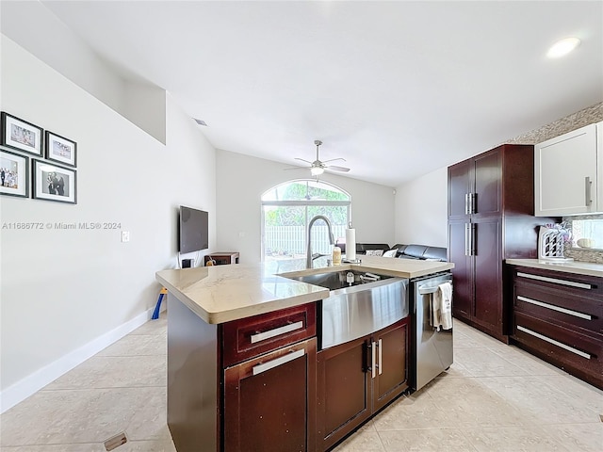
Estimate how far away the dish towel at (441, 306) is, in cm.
195.2
